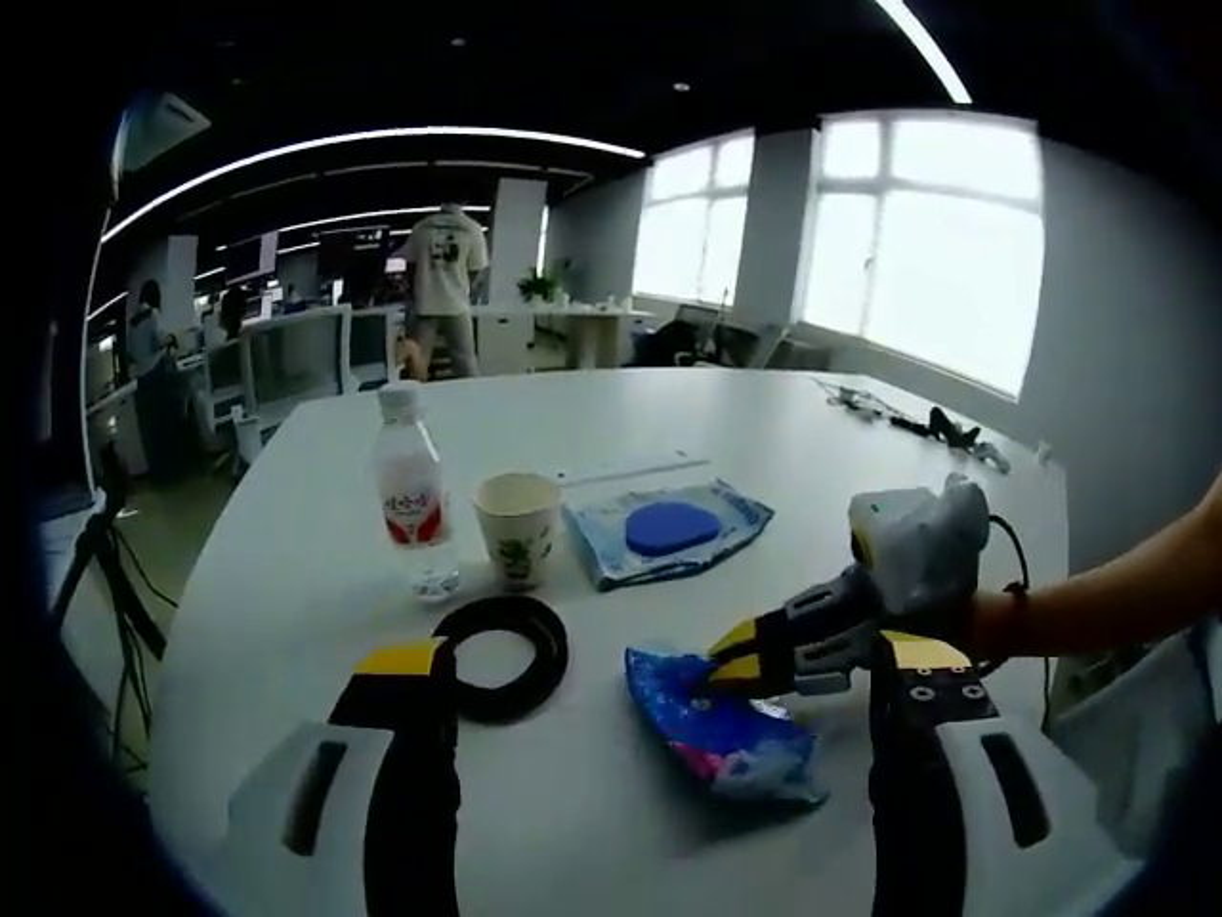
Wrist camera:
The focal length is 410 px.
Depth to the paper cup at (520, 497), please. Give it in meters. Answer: Approximately 0.334 meters.
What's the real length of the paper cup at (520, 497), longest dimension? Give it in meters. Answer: I'd guess 0.098 meters.
